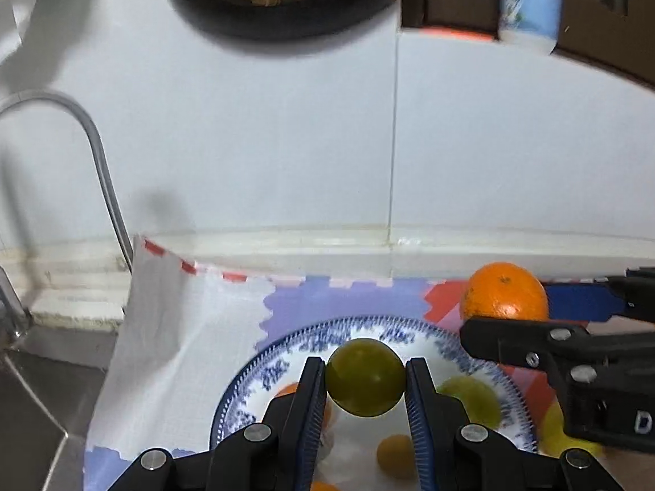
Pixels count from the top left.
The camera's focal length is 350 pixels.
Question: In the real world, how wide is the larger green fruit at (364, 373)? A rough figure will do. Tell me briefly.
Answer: It's about 27 millimeters across.

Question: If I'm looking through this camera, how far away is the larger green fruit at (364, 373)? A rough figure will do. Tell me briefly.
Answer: The depth is 105 millimeters.

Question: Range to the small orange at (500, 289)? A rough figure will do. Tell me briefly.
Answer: It's about 135 millimeters away.

